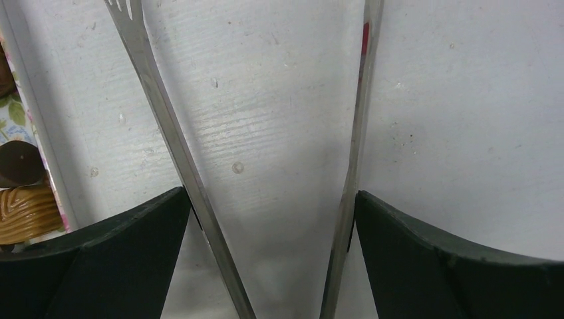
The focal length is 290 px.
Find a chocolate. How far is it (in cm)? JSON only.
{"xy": [30, 217], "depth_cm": 13.5}
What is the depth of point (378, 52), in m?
0.151
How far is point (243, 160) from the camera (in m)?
0.153
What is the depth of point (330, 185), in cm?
15.3
